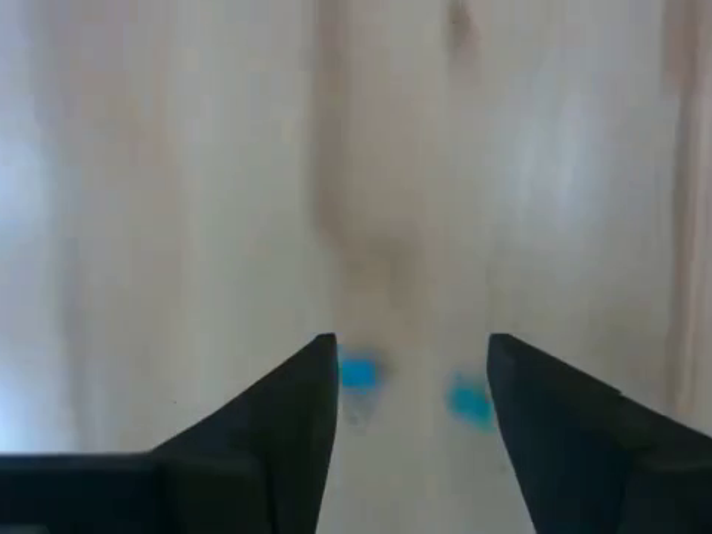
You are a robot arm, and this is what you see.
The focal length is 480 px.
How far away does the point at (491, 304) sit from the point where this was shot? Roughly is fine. 16 cm
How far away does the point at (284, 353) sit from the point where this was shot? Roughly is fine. 17 cm
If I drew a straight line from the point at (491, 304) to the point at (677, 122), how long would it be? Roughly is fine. 8 cm
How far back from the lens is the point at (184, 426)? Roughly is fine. 18 cm
